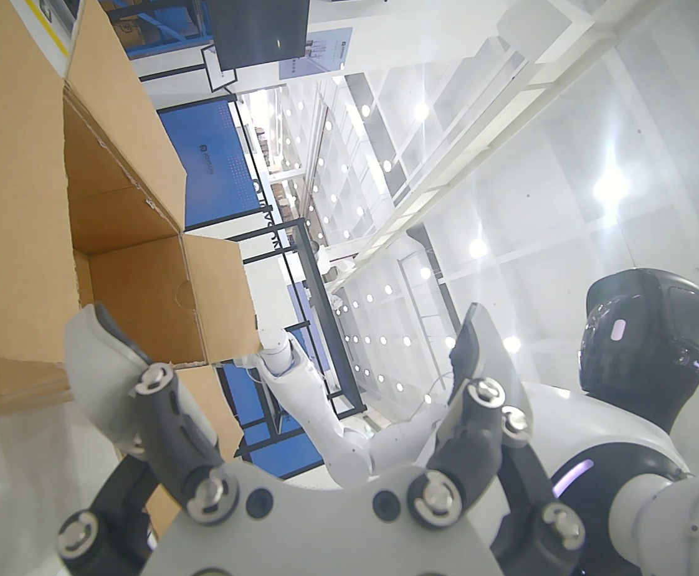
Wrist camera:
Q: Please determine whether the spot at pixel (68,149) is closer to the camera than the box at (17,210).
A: nope
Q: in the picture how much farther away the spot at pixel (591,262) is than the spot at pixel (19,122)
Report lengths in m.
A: 4.65
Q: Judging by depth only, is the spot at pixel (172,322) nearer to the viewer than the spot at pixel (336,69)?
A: yep
